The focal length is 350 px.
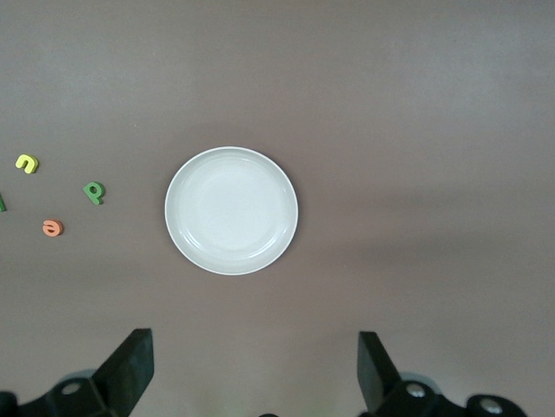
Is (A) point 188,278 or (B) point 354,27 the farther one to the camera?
(A) point 188,278

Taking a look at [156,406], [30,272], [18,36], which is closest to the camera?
[18,36]

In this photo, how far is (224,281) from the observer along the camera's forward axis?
57.6 cm

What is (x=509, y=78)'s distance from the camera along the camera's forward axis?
0.513 meters

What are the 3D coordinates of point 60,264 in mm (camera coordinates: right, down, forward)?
(-349, 91, 561)

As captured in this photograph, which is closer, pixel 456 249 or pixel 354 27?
pixel 354 27

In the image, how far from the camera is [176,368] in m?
0.614

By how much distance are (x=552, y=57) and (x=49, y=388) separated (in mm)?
982

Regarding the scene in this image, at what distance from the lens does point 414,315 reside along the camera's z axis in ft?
1.967

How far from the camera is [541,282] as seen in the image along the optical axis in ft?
1.940

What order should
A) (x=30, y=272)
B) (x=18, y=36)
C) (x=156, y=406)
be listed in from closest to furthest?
(x=18, y=36) < (x=30, y=272) < (x=156, y=406)

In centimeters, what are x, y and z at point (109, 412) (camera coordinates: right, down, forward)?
(-4.5, 5.5, 9.4)

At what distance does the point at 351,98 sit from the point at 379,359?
1.487 ft

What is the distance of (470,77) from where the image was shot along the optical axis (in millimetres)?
511

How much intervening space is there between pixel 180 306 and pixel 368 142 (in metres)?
0.405

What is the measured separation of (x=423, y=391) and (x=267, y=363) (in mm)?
564

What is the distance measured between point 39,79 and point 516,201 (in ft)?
2.455

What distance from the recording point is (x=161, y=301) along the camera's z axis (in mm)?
582

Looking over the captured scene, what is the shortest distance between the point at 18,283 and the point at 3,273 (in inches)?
1.11

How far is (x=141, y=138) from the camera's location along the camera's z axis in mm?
518

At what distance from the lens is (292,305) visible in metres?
0.590

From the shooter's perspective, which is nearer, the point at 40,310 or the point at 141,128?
the point at 141,128

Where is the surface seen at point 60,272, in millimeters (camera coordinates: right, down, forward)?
(-351, 103, 564)
